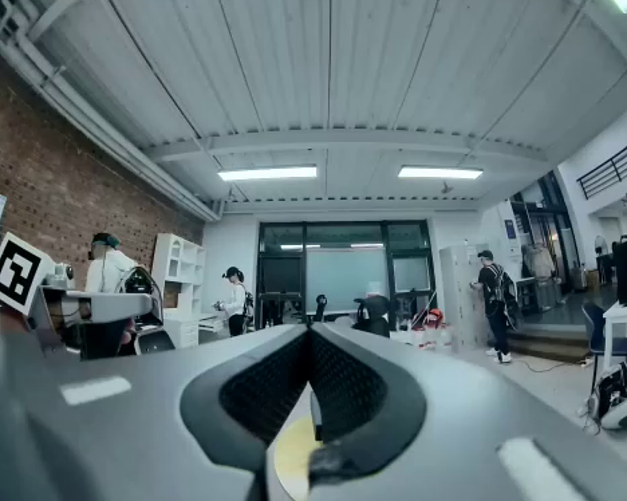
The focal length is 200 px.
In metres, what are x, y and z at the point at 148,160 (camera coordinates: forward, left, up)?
(1.846, 1.979, 1.021)

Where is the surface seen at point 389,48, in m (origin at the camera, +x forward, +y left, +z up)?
(1.016, -0.578, 1.466)

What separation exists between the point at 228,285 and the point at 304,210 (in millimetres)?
1994

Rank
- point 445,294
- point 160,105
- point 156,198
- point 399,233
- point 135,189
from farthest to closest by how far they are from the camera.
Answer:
point 399,233, point 445,294, point 156,198, point 135,189, point 160,105

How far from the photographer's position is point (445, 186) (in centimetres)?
247.2

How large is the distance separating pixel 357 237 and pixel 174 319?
10.968 feet

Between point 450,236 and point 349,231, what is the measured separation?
2014 millimetres

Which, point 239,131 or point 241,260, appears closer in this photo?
point 239,131

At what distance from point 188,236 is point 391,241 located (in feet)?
12.74

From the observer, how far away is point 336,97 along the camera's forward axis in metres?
1.51

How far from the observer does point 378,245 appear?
3898 millimetres

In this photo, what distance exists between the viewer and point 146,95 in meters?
1.25

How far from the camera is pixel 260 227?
159.36 inches

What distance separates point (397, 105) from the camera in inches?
61.33

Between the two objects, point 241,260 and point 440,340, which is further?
point 241,260

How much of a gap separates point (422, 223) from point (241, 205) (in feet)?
12.18

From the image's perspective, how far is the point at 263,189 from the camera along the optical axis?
3.27m

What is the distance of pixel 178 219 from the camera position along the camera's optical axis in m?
3.02

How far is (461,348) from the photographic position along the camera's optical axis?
277.7cm

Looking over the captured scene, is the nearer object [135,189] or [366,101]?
[366,101]

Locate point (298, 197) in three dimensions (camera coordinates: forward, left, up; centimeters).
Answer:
(361.1, 28.3, 96.8)

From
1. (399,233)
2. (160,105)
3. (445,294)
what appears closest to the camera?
(160,105)

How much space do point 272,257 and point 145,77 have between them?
334.9cm
